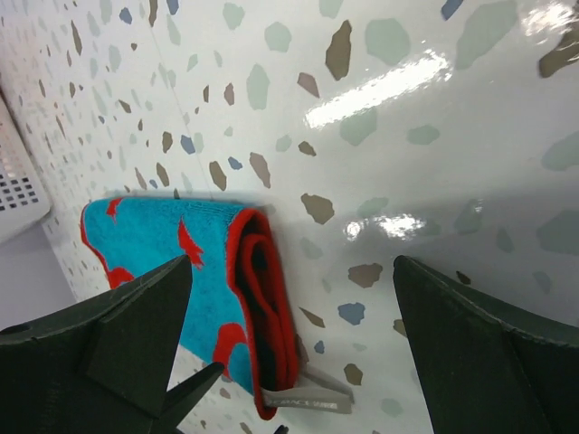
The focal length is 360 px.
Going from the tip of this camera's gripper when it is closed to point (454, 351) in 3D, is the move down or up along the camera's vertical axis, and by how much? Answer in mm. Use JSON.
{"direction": "down", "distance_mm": 17}

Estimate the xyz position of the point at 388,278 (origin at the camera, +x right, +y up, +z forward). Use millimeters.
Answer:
(41, -25, 158)

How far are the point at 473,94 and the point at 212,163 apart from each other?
0.151m

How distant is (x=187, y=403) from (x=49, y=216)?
51.8 centimetres

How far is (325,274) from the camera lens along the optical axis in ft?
0.606

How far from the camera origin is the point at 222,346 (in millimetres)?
250

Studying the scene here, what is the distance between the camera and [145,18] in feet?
0.700

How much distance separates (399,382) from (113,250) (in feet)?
0.941

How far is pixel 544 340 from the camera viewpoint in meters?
0.063

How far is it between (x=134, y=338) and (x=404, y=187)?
106 millimetres

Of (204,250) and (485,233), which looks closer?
(485,233)

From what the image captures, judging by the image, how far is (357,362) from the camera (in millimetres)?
191

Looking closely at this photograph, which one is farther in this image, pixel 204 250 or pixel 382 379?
pixel 204 250

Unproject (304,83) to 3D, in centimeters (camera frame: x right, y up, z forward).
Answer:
(0.3, 6.0, 15.2)

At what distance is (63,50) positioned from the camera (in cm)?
31.1

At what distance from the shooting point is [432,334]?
0.111m

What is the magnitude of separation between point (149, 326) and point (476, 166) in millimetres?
116

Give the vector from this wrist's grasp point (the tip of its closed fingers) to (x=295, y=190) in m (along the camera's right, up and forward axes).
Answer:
(0.001, 0.034, 0.029)

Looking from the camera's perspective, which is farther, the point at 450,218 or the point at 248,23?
the point at 248,23

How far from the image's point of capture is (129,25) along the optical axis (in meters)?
0.227

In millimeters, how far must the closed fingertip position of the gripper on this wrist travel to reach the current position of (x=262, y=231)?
53

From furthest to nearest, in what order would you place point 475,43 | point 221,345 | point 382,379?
point 221,345
point 382,379
point 475,43

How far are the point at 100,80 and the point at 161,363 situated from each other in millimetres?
256

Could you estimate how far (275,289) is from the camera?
20.5 cm

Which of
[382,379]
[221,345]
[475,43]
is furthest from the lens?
[221,345]

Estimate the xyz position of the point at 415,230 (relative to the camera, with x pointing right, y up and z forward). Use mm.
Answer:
(47, -3, 141)

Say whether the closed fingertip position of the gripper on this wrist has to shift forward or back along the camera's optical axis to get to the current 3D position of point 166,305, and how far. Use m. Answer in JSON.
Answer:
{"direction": "back", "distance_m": 0.029}
